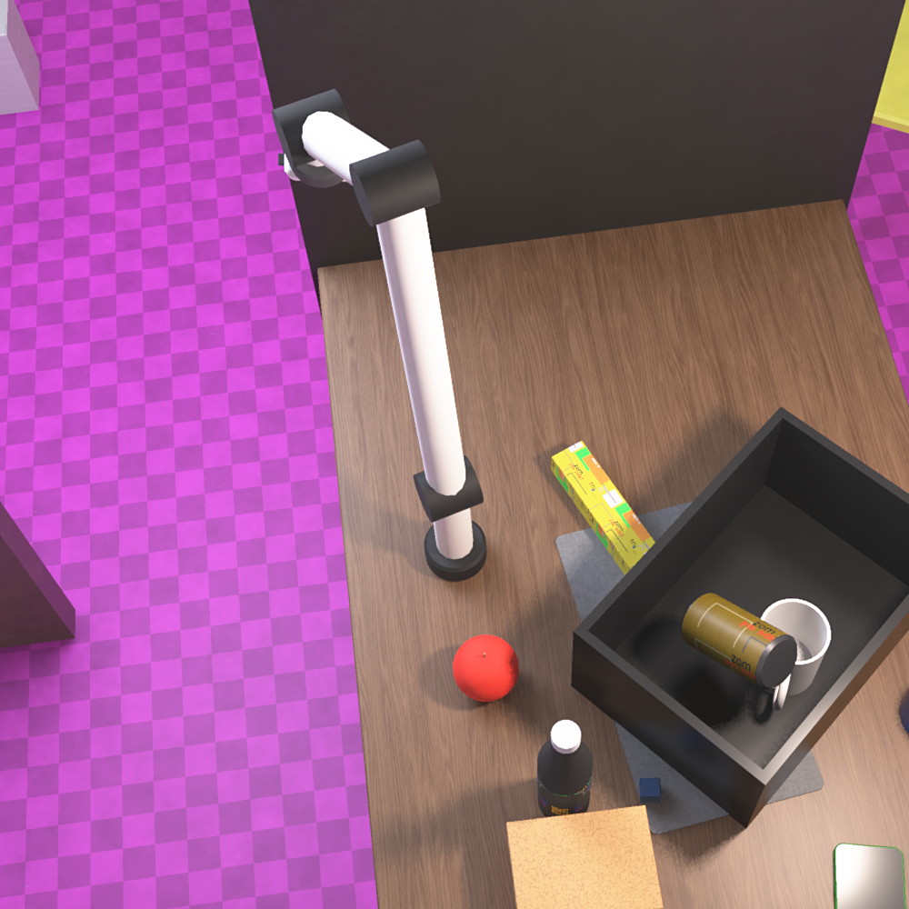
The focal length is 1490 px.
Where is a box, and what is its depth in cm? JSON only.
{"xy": [602, 505], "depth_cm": 185.7}
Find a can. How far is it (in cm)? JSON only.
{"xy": [739, 641], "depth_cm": 163.2}
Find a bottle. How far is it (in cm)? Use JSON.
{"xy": [564, 772], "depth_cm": 156.5}
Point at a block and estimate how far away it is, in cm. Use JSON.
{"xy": [650, 790], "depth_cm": 169.4}
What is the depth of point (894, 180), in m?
3.194
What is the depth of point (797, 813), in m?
1.698
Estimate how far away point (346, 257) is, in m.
2.098
